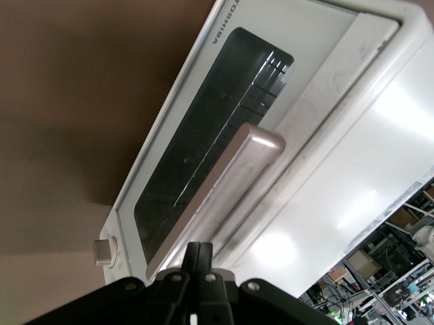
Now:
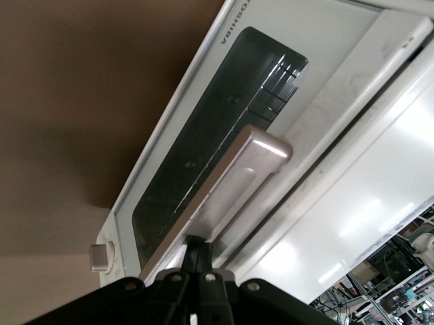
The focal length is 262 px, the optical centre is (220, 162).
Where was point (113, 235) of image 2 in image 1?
[115, 231]
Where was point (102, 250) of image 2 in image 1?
[105, 245]
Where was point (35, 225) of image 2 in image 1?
[40, 223]
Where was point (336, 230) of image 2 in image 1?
[324, 215]
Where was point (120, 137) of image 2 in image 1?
[119, 135]
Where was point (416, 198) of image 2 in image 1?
[400, 182]
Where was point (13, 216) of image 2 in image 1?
[18, 214]
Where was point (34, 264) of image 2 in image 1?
[40, 261]
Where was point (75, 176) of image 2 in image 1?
[77, 174]
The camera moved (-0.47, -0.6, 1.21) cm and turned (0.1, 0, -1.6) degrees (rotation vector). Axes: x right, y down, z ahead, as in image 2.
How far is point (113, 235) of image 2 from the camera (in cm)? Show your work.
In image 1: (115, 231)
Lens distortion: small
Without the rotation = (115, 231) rotated by (-0.1, 0, 1.6) degrees = (113, 229)
Shift in y = 229 - 235 = -6 px, too small to triangulate
Depth ~ 30.6 cm
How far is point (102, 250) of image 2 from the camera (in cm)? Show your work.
In image 1: (105, 245)
Lens distortion: small
Without the rotation = (105, 245) rotated by (-0.1, 0, 1.6) degrees = (103, 242)
Shift in y = 242 - 250 = -8 px, too small to triangulate
Depth ~ 30.6 cm
